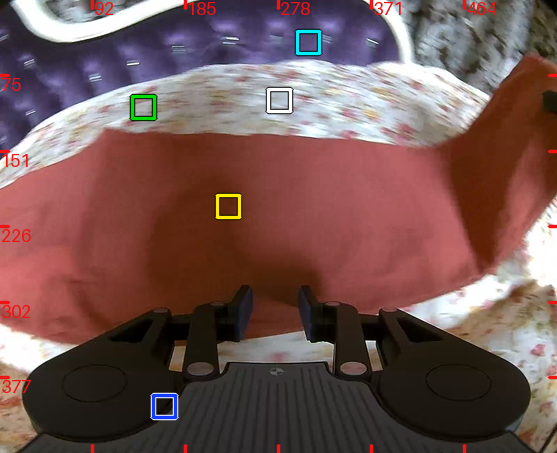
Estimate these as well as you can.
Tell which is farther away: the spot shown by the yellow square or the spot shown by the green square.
The spot shown by the green square.

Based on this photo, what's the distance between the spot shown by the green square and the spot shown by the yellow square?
About 278 mm.

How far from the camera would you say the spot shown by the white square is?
About 323 mm.

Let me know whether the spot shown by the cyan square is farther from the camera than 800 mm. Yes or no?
No.

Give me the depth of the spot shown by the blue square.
About 44 mm.

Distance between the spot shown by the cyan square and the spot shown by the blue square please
About 559 mm.

